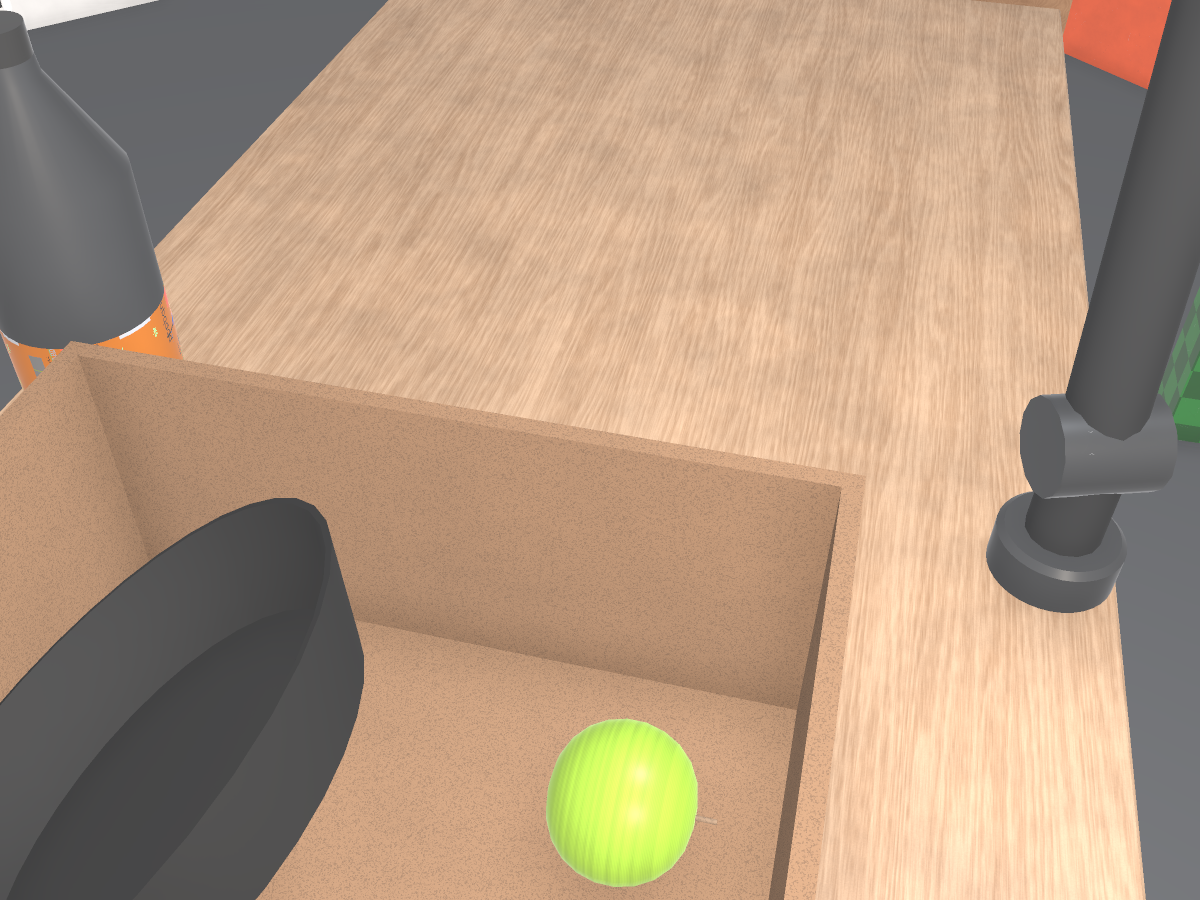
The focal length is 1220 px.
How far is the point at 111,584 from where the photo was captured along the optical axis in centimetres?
67.4

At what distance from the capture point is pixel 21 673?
607 millimetres

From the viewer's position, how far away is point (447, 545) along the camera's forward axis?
2.088 feet

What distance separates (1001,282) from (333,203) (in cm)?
55.9

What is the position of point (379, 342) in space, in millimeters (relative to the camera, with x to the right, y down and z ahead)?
(-163, -79, 899)

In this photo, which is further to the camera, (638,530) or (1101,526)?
(1101,526)

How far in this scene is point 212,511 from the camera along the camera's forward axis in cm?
66.5

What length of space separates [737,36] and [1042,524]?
0.789 m

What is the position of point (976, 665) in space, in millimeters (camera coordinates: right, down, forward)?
(212, 121, 684)

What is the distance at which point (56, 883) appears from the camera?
18.93 inches

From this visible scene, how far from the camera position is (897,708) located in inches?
26.06

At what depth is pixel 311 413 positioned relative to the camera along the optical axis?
23.45 inches

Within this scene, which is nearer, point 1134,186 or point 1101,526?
point 1134,186

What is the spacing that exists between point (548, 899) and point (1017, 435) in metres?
0.458

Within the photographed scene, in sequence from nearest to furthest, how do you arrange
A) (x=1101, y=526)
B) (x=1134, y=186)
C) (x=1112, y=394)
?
(x=1134, y=186), (x=1112, y=394), (x=1101, y=526)

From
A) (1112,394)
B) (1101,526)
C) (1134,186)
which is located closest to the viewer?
(1134,186)

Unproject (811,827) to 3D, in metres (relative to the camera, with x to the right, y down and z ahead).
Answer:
(0.073, 0.130, 0.419)

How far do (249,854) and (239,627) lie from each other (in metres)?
0.177

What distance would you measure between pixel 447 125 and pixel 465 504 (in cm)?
63.9

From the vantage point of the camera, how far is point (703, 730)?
64.6 cm

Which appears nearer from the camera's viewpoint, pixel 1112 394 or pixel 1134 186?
pixel 1134 186

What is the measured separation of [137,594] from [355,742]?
14.5 cm

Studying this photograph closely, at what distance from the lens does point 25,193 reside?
58.3cm
